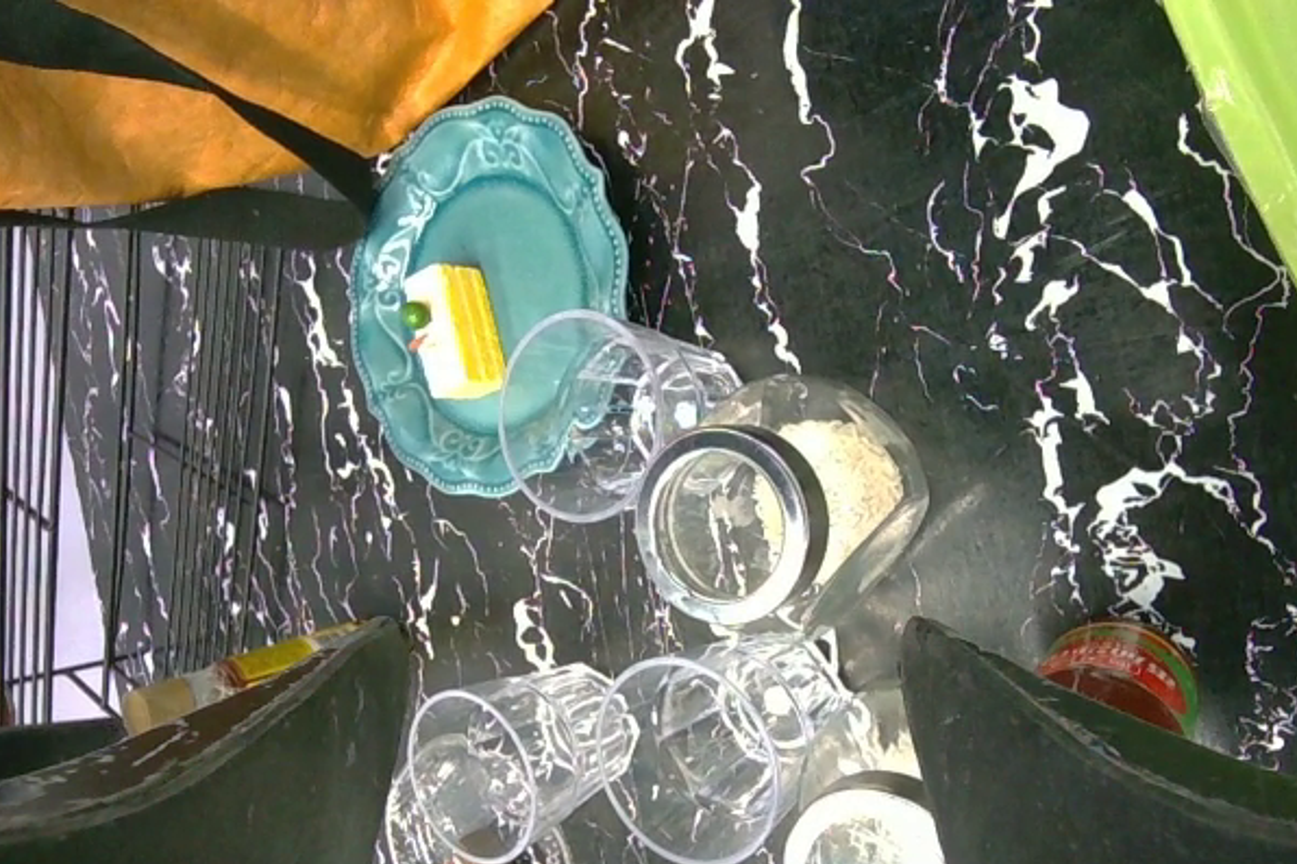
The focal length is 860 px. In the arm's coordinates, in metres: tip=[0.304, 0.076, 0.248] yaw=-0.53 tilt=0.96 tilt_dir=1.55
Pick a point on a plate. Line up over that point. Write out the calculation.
Plate: pixel (492, 190)
Where the gripper would land: (996, 544)
Error right in the picture ≈ -0.255 m
Error up in the picture ≈ 0.181 m
Picture right, in the arm's axes = (cos(yaw), sin(yaw)) = (cos(-0.53), sin(-0.53)) = (0.863, -0.506)
Picture up, in the arm's axes = (-sin(yaw), cos(yaw)) = (0.506, 0.863)
Move = error right × picture right + error up × picture up = -0.255 × (0.863, -0.506) + 0.181 × (0.506, 0.863) = (-0.128, 0.285) m
New position = tip + move = (0.304, 0.076) + (-0.128, 0.285) = (0.176, 0.361) m
Distance to move = √((-0.128)² + 0.285²) = 0.312 m
Lined up before the move (within 0.02 m)? 0.312 ≥ 0.02, so no
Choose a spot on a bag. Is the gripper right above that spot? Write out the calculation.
Bag: pixel (101, 99)
Where the gripper would land: (996, 544)
Error right in the picture ≈ -0.349 m
Error up in the picture ≈ 0.200 m
Picture right, in the arm's axes = (cos(yaw), sin(yaw)) = (cos(-0.53), sin(-0.53)) = (0.863, -0.506)
Picture up, in the arm's axes = (-sin(yaw), cos(yaw)) = (0.506, 0.863)
Move = error right × picture right + error up × picture up = -0.349 × (0.863, -0.506) + 0.200 × (0.506, 0.863) = (-0.200, 0.349) m
New position = tip + move = (0.304, 0.076) + (-0.200, 0.349) = (0.104, 0.425) m
Distance to move = √((-0.200)² + 0.349²) = 0.402 m
Lined up (within 0.02 m)? 0.402 ≥ 0.02, so no
